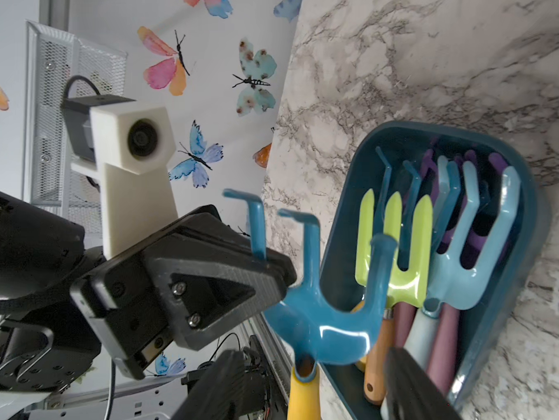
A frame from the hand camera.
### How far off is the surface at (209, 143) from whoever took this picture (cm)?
65.4 cm.

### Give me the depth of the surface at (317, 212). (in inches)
Roughly 17.1 in.

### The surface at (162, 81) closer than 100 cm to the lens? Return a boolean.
true

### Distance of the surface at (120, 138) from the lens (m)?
Somewhere near 0.132 m.

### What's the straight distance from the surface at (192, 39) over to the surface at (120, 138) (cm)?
I get 54.2 cm.

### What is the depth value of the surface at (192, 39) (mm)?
Approximately 578 mm.

